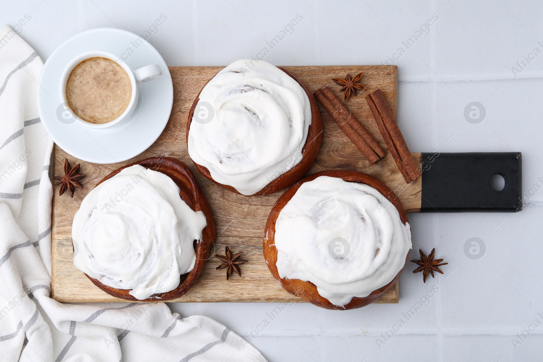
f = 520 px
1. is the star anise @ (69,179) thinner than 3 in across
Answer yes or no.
yes
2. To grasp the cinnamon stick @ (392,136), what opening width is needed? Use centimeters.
1.6 cm
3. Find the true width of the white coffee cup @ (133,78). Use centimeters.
6.3 cm
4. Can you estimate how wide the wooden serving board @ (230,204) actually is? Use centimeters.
22.0 cm
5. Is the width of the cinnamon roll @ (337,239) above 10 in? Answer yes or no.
no
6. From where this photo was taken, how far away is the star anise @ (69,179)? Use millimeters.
457 mm
